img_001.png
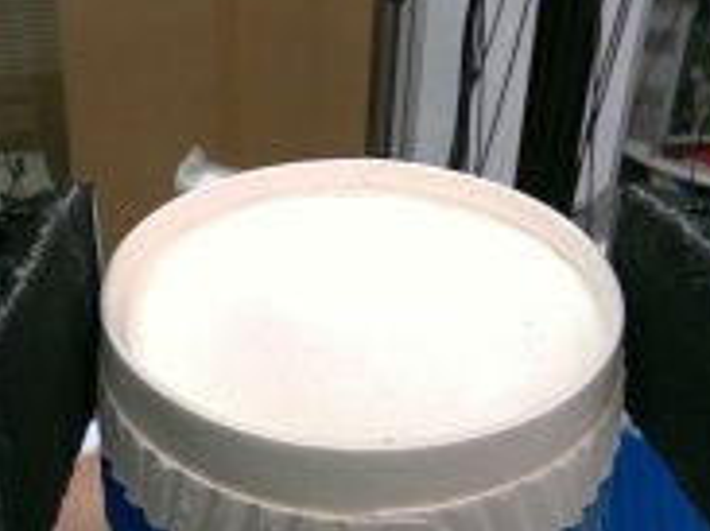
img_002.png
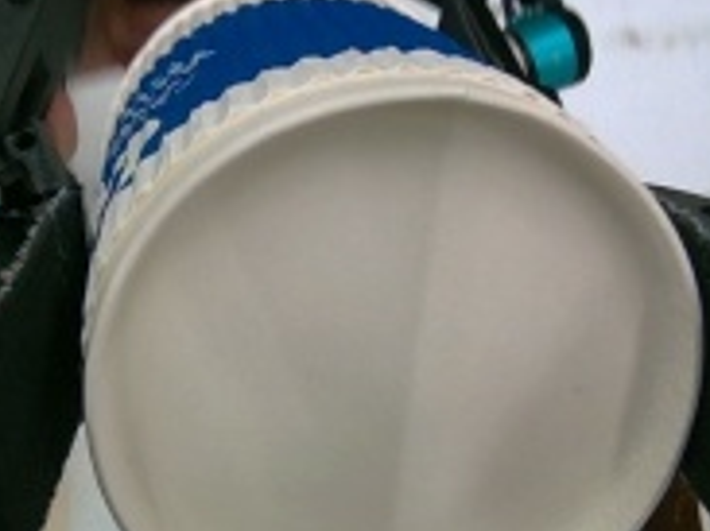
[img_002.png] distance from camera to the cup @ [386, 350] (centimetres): 8.4
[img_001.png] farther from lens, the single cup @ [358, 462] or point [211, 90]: point [211, 90]
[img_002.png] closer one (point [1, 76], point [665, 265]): point [665, 265]
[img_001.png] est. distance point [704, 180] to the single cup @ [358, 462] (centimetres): 306.8
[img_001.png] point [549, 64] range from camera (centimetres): 150.3
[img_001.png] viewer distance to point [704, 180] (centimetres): 290.5
